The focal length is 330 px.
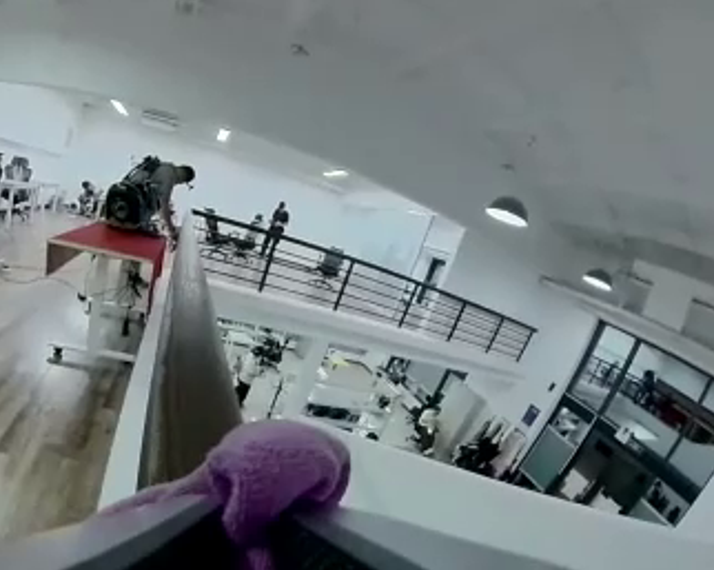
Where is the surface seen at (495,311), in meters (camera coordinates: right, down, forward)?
(2.893, 0.499, 7.110)

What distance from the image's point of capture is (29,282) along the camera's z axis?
86.99 inches

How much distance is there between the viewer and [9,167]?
3741mm

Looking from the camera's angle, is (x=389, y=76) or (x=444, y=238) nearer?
(x=389, y=76)

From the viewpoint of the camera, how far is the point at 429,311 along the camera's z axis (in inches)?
256.41

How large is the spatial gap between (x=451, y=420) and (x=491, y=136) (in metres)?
6.857

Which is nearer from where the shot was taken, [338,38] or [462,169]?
[338,38]

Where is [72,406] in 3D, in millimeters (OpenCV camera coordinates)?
(-1386, 588, 1174)

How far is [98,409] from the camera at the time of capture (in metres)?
1.259

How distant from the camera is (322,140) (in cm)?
455.3

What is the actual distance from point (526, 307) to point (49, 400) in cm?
841.1

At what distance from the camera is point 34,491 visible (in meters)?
0.682

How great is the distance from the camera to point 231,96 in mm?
3872

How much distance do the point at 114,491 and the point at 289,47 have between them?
183.27 inches

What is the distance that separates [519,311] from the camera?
7.582 meters

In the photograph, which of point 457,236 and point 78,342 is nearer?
point 78,342

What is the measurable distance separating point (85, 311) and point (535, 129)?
5.584 m

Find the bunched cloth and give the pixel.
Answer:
(264, 482)
